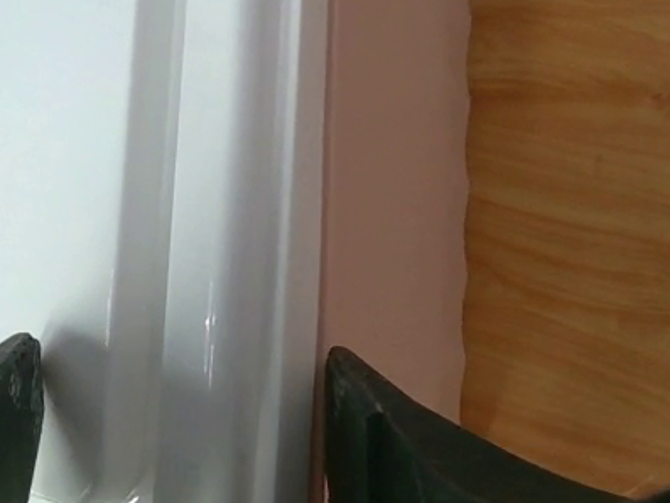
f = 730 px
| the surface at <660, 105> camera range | 10 in. |
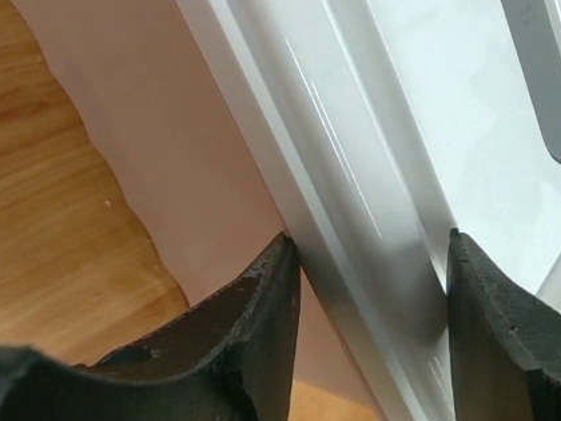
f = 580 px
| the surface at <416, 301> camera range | 5 in. |
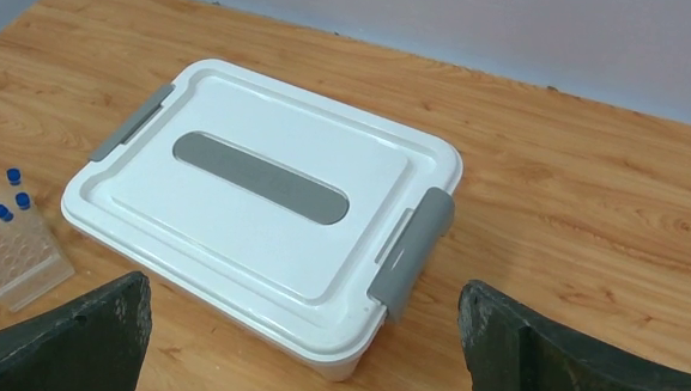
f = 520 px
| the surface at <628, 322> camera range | 19 in. |
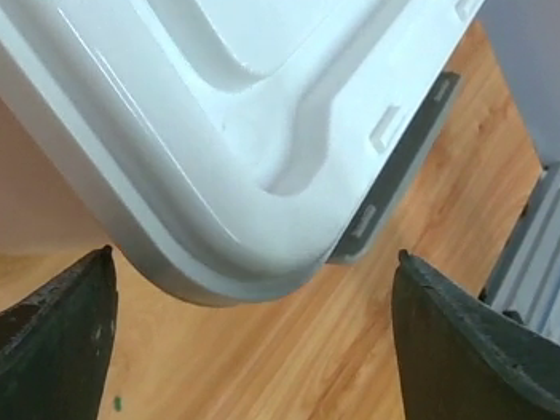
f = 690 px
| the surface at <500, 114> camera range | 23 in. |
